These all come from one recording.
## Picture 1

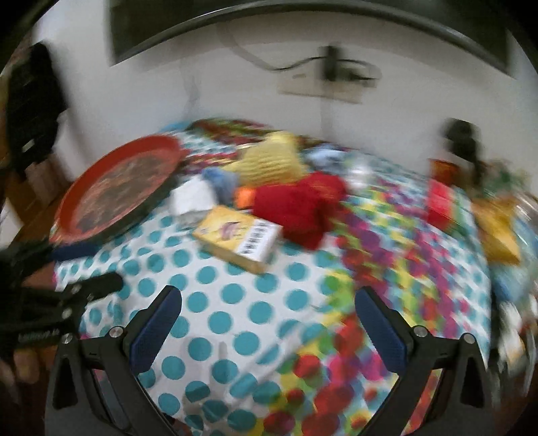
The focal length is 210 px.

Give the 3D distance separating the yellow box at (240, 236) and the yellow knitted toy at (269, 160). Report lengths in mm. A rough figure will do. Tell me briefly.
108 millimetres or so.
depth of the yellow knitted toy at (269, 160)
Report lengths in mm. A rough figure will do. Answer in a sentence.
The camera is 259 millimetres from the yellow knitted toy at (269, 160).
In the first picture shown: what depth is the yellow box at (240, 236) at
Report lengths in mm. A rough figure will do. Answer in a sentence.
It's about 222 millimetres away.
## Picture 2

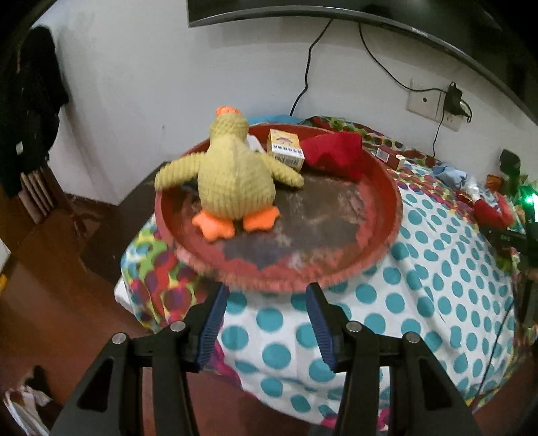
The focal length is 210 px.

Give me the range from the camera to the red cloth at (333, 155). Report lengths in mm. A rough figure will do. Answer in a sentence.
Its depth is about 273 millimetres.
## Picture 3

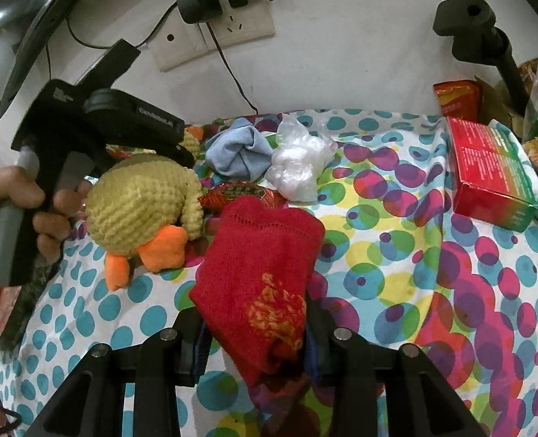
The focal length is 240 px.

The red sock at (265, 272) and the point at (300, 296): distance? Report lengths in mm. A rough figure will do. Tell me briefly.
Best guess: 17 millimetres.
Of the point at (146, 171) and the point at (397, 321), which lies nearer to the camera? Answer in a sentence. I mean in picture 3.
It looks like the point at (397, 321) is nearer.
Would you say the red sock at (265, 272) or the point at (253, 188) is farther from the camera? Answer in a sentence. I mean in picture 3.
My answer is the point at (253, 188).
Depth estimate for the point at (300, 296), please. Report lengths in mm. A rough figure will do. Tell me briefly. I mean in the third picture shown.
Somewhere near 88 millimetres.
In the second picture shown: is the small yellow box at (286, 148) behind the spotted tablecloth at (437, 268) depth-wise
yes
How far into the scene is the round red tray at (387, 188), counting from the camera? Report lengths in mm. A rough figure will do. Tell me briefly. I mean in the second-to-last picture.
Depth: 248 millimetres.
